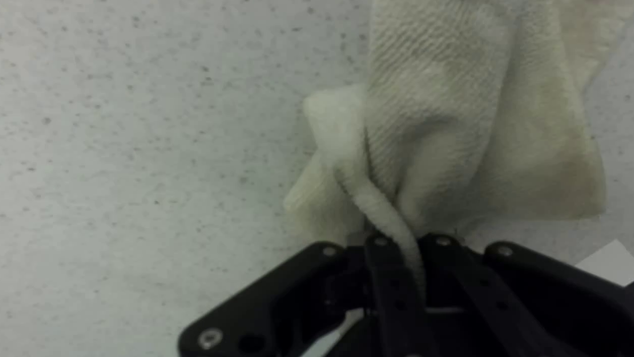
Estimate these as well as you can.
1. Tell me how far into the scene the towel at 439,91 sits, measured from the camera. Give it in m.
0.126 m
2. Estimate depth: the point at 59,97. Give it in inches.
6.0 in
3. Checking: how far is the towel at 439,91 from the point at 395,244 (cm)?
5.5 cm
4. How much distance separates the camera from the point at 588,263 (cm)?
21.1 cm
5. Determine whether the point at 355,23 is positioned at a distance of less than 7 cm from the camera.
no
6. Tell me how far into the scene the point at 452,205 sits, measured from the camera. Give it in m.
0.154 m
